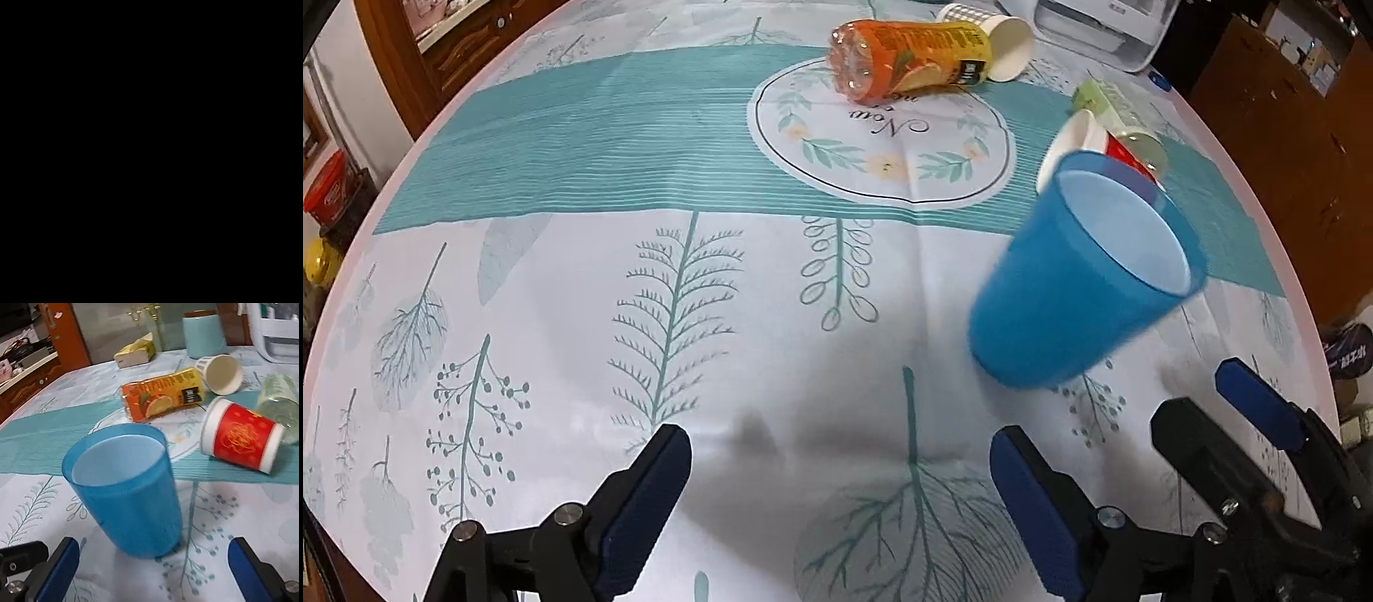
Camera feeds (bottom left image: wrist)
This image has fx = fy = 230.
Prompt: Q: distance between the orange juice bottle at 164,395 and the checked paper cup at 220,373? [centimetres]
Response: 11.7 centimetres.

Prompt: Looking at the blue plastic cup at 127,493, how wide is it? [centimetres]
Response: 5.9 centimetres.

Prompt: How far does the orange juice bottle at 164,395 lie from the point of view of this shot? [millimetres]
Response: 326 millimetres.

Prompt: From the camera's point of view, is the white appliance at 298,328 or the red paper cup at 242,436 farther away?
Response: The white appliance.

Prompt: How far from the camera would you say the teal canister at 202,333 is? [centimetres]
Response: 48.6 centimetres.

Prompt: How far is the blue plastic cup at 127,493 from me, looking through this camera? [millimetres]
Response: 124 millimetres.

